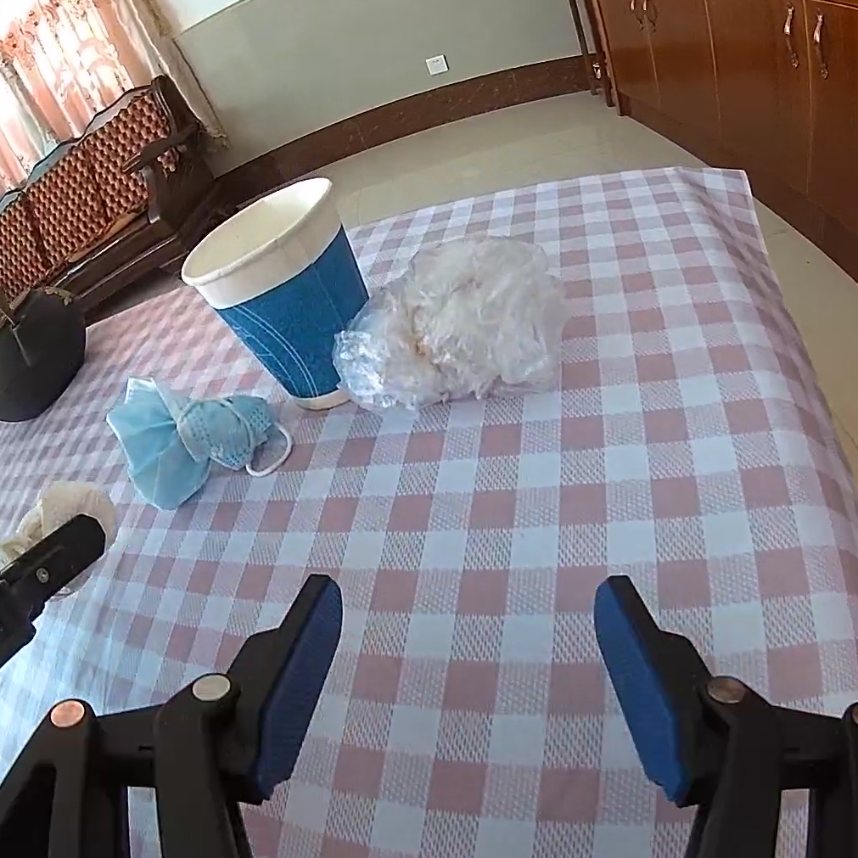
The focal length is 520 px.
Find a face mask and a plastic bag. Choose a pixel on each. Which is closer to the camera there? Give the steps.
Face mask: at (170, 434), depth ~ 19.6 cm
Plastic bag: at (476, 315), depth ~ 17.0 cm
Comparison: 17.0 < 19.6
Answer: plastic bag
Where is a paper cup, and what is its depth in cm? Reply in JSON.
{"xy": [278, 269], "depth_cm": 16.9}
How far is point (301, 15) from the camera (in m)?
1.62
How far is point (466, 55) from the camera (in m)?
1.88
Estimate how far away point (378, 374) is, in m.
0.18
